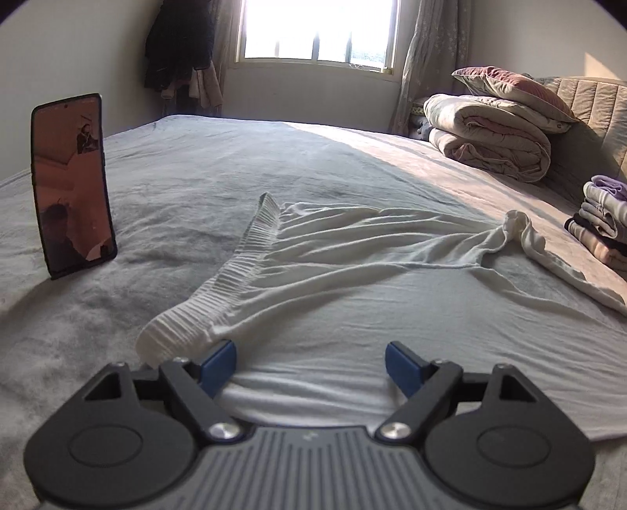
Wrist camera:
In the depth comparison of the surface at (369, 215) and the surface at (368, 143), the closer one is the surface at (369, 215).
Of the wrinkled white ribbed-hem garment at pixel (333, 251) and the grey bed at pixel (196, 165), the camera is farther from the grey bed.
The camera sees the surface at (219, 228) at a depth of twenty-nine centimetres.
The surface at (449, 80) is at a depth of one hundred ninety-four centimetres.
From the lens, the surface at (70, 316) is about sixteen centimetres away.
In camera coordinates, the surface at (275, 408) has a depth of thirteen centimetres.
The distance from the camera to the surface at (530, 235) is thirty-two centimetres.
